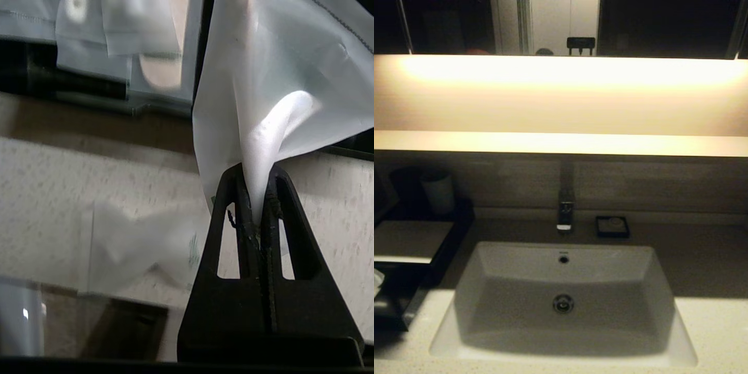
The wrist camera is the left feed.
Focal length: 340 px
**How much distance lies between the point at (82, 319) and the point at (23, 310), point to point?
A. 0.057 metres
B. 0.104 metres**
B

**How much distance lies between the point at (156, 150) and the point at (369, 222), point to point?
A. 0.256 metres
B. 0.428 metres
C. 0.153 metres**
C

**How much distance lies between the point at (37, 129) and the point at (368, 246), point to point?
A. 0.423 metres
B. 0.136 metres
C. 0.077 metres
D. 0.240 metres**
D

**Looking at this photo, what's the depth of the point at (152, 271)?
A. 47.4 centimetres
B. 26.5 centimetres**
B

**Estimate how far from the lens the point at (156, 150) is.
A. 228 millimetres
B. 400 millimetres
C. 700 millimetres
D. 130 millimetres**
A

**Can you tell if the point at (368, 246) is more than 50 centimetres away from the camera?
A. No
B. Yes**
A

